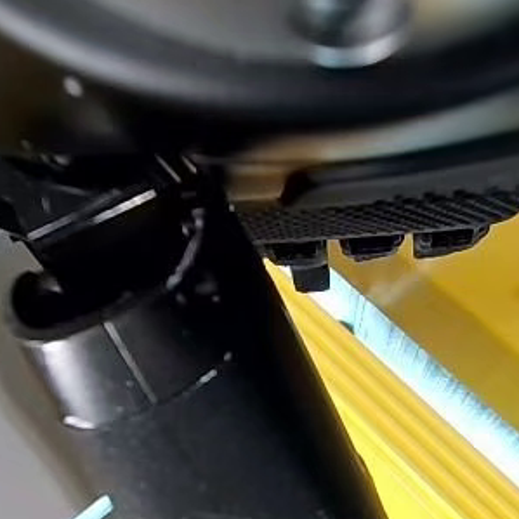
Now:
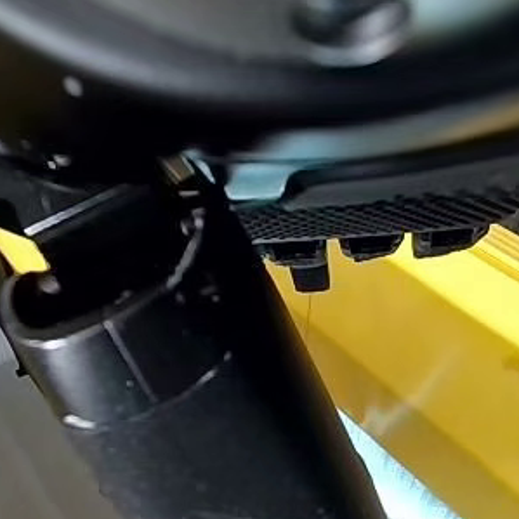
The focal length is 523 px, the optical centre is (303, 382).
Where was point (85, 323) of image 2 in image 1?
on the gripper
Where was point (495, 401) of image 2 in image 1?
[505, 262]
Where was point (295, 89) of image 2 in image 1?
on the gripper
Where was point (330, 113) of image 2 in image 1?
on the gripper
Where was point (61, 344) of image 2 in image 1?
on the gripper
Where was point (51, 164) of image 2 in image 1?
on the gripper
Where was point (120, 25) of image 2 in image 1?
on the gripper
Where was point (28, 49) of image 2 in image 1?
on the gripper
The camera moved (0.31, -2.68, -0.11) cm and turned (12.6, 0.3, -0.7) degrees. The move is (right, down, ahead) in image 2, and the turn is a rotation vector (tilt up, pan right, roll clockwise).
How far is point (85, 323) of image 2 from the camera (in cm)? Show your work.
Same point in image 1: it moves with the camera, so can't triangulate
Estimated depth ≈ 5.4 cm
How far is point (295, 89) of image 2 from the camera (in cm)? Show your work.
Same point in image 1: it moves with the camera, so can't triangulate
Estimated depth ≈ 4.8 cm
